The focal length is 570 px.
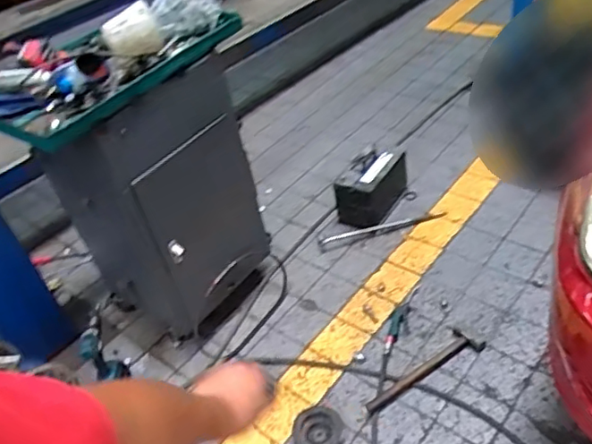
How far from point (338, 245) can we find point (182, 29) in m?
0.962

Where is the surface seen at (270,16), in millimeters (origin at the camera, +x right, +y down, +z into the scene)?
(-124, -999, 2803)

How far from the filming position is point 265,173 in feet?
8.851

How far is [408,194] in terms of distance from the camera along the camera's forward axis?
7.414 feet

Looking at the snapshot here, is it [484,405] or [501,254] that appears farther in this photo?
[501,254]

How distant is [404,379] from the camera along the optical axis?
1.685 meters

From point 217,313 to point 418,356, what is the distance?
70.1 centimetres

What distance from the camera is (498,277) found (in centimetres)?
192.0

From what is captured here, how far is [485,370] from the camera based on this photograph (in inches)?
66.01

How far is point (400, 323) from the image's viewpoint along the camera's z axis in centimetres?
183.8

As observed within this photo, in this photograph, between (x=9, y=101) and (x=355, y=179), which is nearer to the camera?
(x=9, y=101)

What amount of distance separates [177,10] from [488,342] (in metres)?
1.311

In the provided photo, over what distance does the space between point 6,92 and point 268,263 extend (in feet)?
3.353

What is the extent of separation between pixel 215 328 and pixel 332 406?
0.507m

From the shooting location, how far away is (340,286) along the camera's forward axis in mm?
2037

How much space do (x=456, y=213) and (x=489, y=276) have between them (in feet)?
1.082

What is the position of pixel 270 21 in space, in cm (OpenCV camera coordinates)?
(-12.3, -96.6, 276.9)

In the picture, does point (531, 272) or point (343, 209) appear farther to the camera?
point (343, 209)

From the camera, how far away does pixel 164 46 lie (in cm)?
154.1

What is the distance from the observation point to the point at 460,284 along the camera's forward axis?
1.927m

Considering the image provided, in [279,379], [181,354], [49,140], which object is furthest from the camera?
[181,354]

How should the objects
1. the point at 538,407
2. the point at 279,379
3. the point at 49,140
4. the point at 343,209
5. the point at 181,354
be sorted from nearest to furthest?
the point at 49,140 → the point at 538,407 → the point at 279,379 → the point at 181,354 → the point at 343,209

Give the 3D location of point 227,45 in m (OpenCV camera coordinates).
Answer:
(-0.304, -0.784, 2.553)
